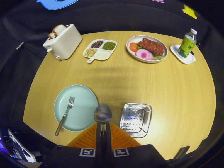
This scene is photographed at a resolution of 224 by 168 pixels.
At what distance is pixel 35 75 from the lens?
47.4cm

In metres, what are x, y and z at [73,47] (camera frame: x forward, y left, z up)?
(0.469, 0.221, 0.251)

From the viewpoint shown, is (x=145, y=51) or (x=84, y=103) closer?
(x=84, y=103)

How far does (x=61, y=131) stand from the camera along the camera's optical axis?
292 mm

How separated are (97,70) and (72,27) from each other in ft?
1.16

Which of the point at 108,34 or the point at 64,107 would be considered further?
the point at 108,34

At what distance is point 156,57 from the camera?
0.35m

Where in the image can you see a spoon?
(103, 113)

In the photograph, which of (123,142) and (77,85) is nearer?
(123,142)

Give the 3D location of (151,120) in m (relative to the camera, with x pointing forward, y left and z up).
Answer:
(0.268, -0.136, -0.139)

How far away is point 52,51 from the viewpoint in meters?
0.38

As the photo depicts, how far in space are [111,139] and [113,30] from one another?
69.9cm

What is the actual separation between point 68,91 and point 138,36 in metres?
0.47

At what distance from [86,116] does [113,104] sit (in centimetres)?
11.3

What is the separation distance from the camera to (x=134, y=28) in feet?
1.69

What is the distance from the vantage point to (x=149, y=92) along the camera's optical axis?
1.027 ft

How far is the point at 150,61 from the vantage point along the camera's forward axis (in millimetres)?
347

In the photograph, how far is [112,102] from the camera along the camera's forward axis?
0.32 meters
